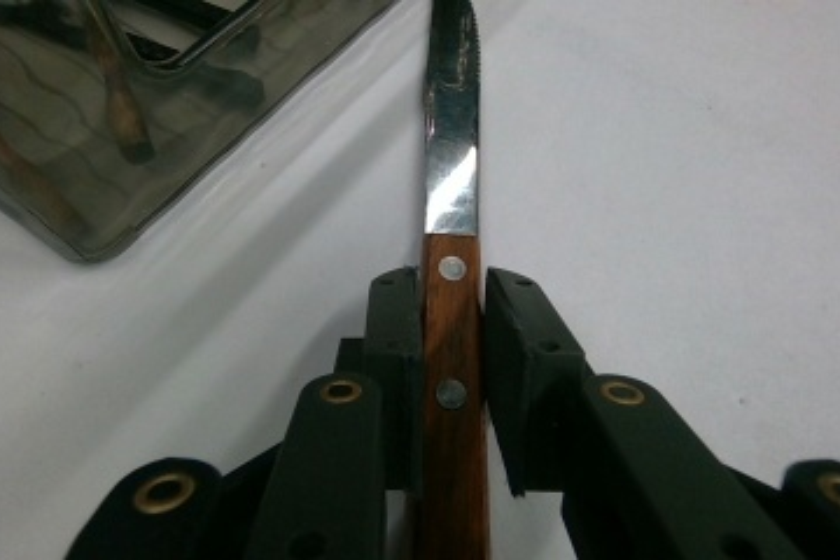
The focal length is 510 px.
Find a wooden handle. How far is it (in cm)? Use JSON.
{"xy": [451, 512], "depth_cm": 7.6}
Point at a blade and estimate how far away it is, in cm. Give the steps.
Location: (451, 64)
Edges: (428, 117), (477, 117)
Span in the image = 477 - 428 = 49 px
Real span ≈ 1.3 cm
Depth = focal length × real span / span in the image = 510 × 1.3 / 49 = 13.5 cm
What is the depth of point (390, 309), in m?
0.085
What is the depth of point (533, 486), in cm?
7.6
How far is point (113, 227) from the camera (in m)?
0.115
